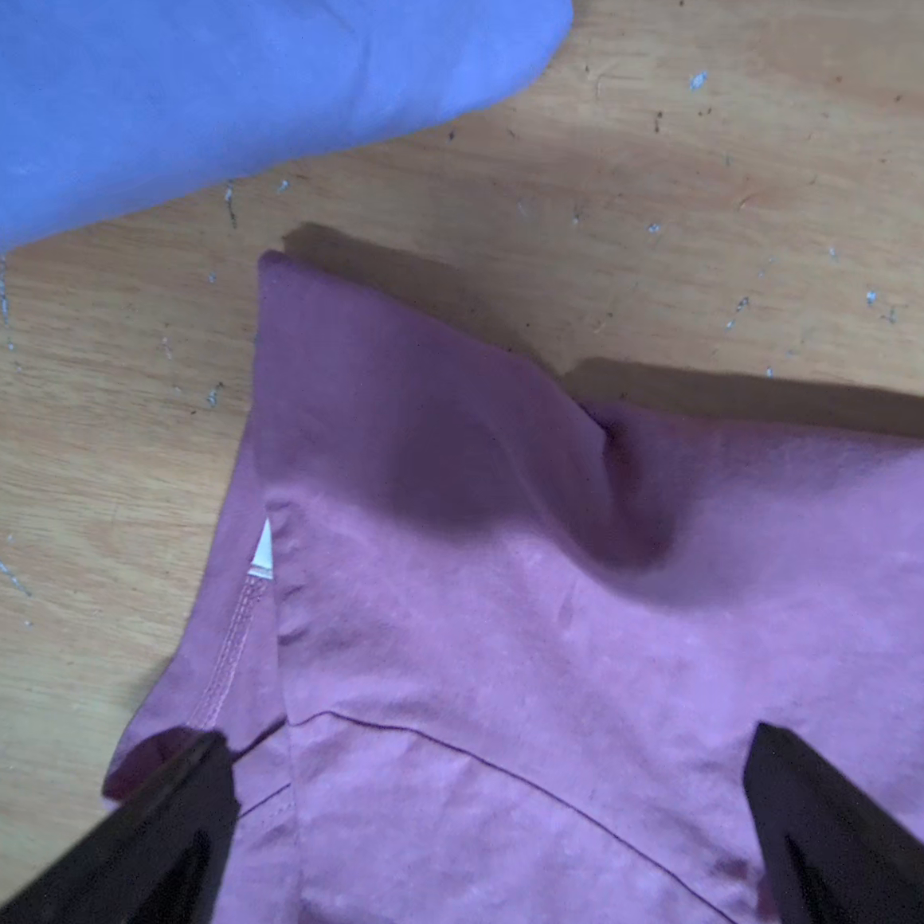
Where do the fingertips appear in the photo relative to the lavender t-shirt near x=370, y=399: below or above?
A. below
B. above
A
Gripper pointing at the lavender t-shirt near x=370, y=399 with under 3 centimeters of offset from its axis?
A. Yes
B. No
B
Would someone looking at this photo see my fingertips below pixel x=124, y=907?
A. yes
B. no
B
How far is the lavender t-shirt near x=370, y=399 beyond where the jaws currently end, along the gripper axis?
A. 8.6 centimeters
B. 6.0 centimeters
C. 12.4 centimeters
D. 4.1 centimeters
A
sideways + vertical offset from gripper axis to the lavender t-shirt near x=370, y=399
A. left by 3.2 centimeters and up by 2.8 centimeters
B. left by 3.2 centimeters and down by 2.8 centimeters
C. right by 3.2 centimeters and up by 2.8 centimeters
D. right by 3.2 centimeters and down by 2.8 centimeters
A
